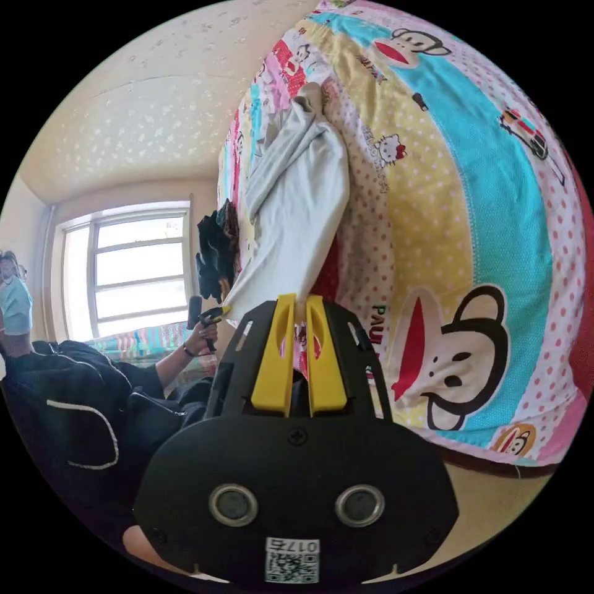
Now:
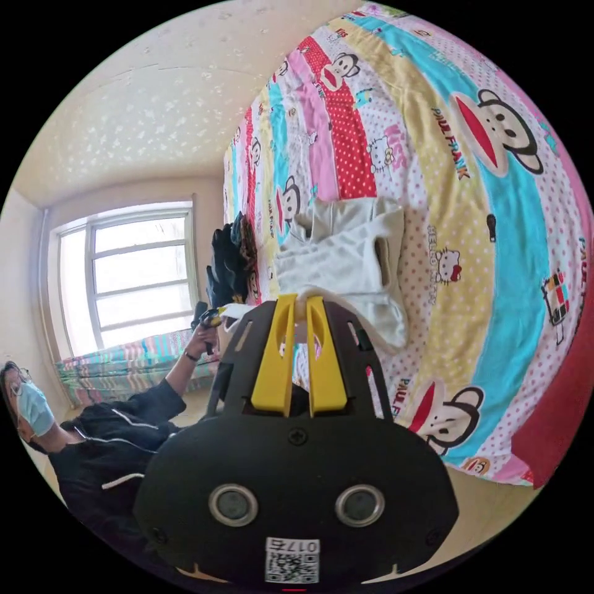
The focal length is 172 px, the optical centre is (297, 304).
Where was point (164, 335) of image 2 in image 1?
[157, 327]
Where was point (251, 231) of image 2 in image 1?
[235, 213]
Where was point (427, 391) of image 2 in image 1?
[413, 315]
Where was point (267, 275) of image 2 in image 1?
[246, 248]
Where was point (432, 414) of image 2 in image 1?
[429, 355]
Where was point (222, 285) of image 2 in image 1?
[207, 267]
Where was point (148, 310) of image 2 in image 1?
[145, 305]
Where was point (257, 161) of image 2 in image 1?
[241, 151]
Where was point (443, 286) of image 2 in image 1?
[390, 169]
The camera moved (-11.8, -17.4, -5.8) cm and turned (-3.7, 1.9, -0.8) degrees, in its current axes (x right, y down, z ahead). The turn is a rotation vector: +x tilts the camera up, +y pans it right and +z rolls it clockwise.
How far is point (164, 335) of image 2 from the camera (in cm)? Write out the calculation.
Same point in image 1: (157, 327)
Lens distortion: too large to triangulate
Estimated depth ≈ 141.9 cm
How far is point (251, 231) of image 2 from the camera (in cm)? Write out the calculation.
Same point in image 1: (235, 213)
Lens distortion: too large to triangulate
Estimated depth ≈ 85.8 cm
